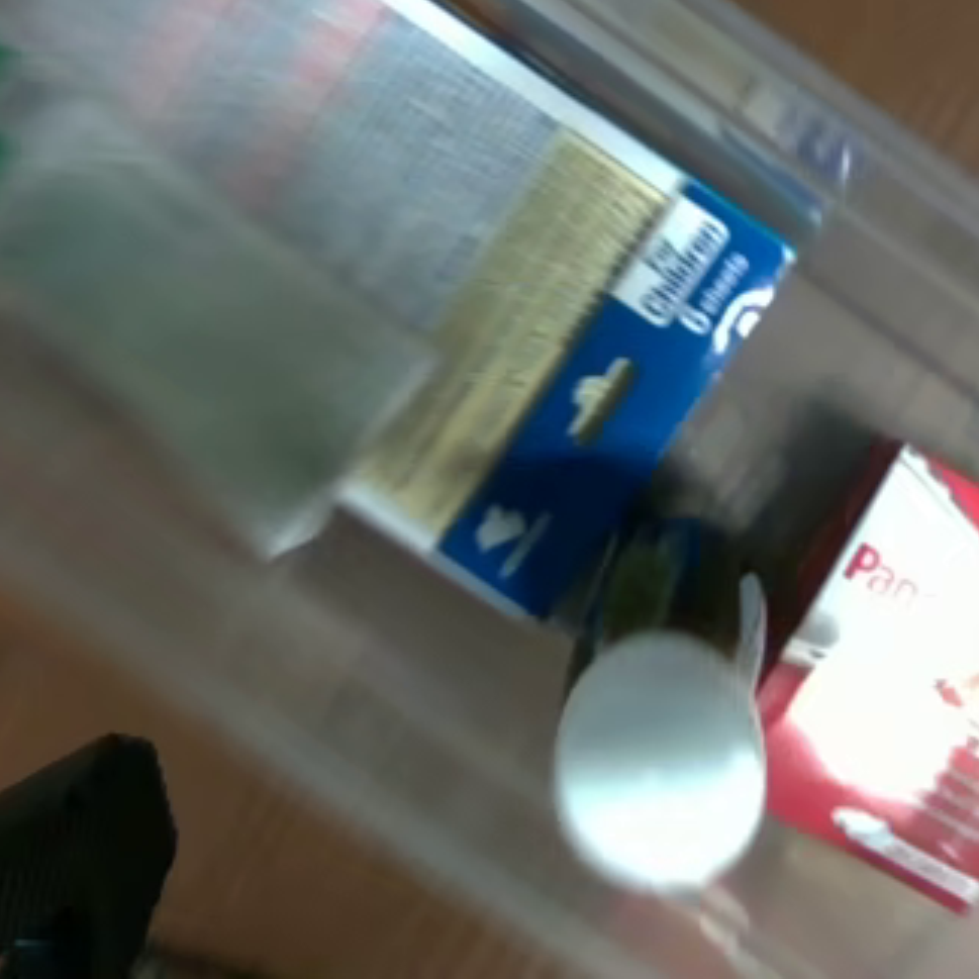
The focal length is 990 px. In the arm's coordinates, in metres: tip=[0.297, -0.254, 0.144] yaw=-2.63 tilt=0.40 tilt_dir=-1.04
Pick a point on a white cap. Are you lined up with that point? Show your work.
White cap: at (659, 738)
Going straight down, the gripper lands at: (605, 656)
Gap right in the picture ≈ 0.008 m
Gap up in the picture ≈ -0.010 m
Picture right, in the arm's axes = (cos(yaw), sin(yaw)) = (cos(-2.63), sin(-2.63)) = (-0.872, -0.490)
Picture up, in the arm's axes = (-sin(yaw), cos(yaw)) = (0.490, -0.872)
Move = gap right · picture right + gap up · picture up = 0.008 · (-0.872, -0.490) + (-0.010) · (0.490, -0.872) = (-0.012, 0.005) m
Goal = tip + move = (0.297, -0.254) + (-0.012, 0.005) = (0.285, -0.249) m
Length of the move = √((-0.012)² + 0.005²) = 0.013 m
Lined up (within 0.02 m)? 0.013 < 0.02, so yes
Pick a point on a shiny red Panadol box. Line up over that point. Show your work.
Shiny red Panadol box: at (956, 662)
Going straight down, the gripper lands at: (605, 656)
Gap right in the picture ≈ 0.076 m
Gap up in the picture ≈ -0.022 m
Picture right, in the arm's axes = (cos(yaw), sin(yaw)) = (cos(-2.63), sin(-2.63)) = (-0.872, -0.490)
Picture up, in the arm's axes = (-sin(yaw), cos(yaw)) = (0.490, -0.872)
Move = gap right · picture right + gap up · picture up = 0.076 · (-0.872, -0.490) + (-0.022) · (0.490, -0.872) = (-0.077, -0.018) m
Goal = tip + move = (0.297, -0.254) + (-0.077, -0.018) = (0.220, -0.272) m
Length of the move = √((-0.077)² + (-0.018)²) = 0.079 m
Lined up to begin with (within 0.02 m)? 0.079 ≥ 0.02, so no
